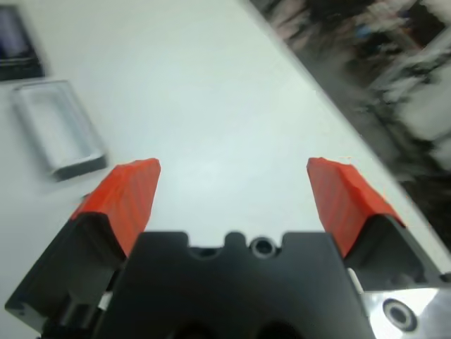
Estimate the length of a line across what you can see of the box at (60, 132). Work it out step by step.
Physical span ≈ 10.6 cm
Edge pixels: (34, 82), (83, 174)
Apparent span = √((83 - 34)² + (174 - 82)²) = 104 px
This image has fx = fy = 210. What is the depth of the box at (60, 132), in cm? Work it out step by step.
Depth = focal length × physical span / apparent span = 210 × 10.6 / 104 = 21.4 cm
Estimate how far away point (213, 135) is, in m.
0.309
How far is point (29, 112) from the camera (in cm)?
19.8
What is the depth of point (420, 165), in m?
2.329
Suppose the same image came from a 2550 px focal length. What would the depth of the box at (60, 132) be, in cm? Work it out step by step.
Depth = focal length × physical span / apparent span = 2550 × 10.6 / 104 = 259.9 cm
